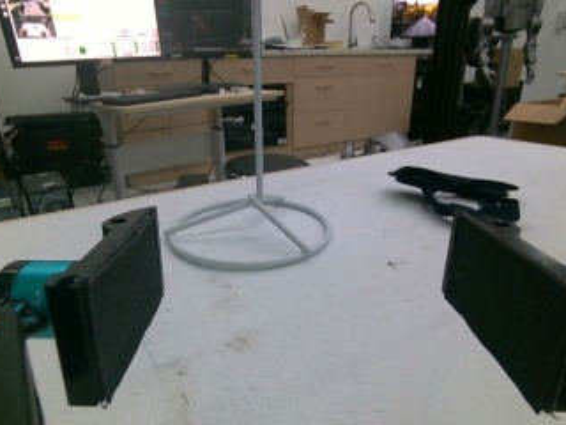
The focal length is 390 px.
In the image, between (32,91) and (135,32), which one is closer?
(135,32)

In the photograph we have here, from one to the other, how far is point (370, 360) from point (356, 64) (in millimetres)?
3026

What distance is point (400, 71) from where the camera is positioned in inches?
123.60

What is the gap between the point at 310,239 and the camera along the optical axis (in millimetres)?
319

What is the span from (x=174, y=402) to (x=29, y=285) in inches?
4.64

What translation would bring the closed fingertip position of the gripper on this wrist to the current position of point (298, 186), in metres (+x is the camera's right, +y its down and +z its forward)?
(0.012, -0.037, 0.338)

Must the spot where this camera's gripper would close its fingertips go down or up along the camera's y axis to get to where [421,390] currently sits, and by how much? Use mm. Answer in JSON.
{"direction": "down", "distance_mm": 73}

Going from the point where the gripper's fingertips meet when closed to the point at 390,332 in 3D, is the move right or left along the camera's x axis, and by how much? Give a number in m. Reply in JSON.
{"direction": "right", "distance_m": 0.054}

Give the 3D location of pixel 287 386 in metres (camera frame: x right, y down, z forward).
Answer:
(0.002, 0.080, 0.177)

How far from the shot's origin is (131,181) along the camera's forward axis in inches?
105.62

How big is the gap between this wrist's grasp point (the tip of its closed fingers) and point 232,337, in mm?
116

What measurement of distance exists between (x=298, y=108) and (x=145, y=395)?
277.3 cm

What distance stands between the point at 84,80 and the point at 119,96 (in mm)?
270

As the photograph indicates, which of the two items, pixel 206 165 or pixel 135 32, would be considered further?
pixel 206 165

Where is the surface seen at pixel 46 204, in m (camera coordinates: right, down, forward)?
(-0.958, -0.032, 1.505)

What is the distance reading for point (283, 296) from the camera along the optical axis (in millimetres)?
243

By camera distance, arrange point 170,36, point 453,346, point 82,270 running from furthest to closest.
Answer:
point 170,36, point 453,346, point 82,270

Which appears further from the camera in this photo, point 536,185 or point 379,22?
point 379,22

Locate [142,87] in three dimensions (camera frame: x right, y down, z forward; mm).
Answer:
(-914, -808, 2442)

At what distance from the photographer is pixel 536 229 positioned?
33.5cm

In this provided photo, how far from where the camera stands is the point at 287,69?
268.3cm

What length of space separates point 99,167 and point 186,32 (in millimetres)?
1129

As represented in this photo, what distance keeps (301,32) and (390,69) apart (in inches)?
29.90

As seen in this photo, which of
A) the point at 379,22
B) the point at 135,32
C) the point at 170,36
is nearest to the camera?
the point at 135,32

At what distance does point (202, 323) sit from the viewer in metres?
0.22

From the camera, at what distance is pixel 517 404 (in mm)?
169

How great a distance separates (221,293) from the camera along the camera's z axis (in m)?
0.25
